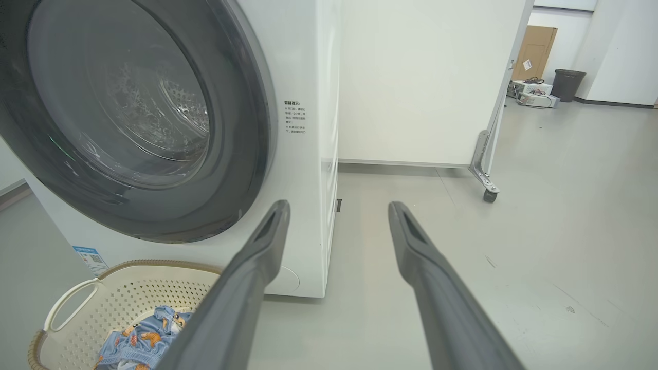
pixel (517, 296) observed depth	579 mm
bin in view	yes
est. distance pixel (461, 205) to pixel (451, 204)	35 mm
